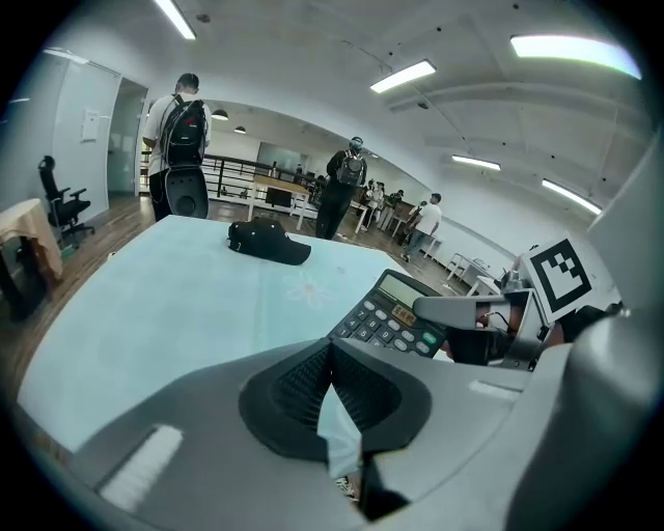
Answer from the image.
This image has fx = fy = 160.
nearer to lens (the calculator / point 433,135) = the calculator
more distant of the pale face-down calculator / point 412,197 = no pale face-down calculator visible
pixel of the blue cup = no blue cup in view
